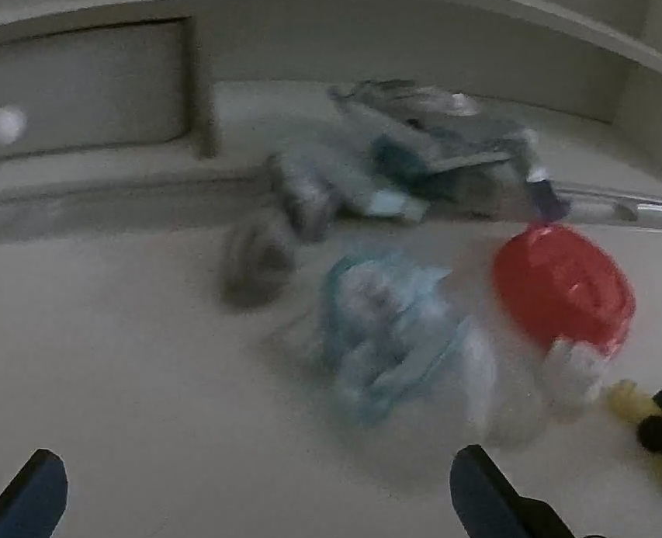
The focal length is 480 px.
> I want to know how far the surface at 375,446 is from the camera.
16.3 cm.
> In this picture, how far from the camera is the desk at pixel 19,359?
16.2 cm.
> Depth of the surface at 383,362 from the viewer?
15.8 cm.
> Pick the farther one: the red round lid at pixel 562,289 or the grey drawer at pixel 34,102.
The grey drawer.
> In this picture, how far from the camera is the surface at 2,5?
23.0 cm.
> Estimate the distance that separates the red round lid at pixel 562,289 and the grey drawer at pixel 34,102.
31.2 cm.
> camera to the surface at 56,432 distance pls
14.3 cm.
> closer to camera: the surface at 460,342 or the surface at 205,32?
The surface at 460,342.
